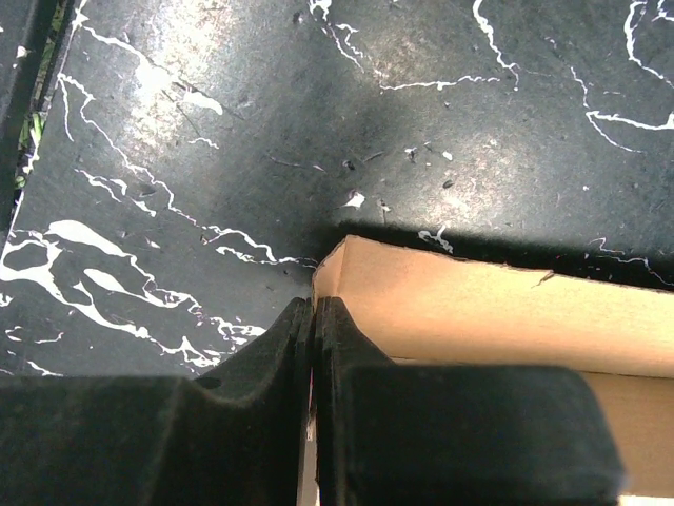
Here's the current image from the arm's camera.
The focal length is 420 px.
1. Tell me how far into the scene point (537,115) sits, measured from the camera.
13.3 centimetres
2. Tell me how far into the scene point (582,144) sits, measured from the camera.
13.8 centimetres
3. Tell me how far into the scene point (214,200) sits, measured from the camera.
14.3 centimetres
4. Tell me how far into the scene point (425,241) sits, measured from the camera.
15.5 centimetres
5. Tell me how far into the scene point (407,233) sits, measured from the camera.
15.2 centimetres
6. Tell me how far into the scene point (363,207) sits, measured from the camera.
14.7 centimetres
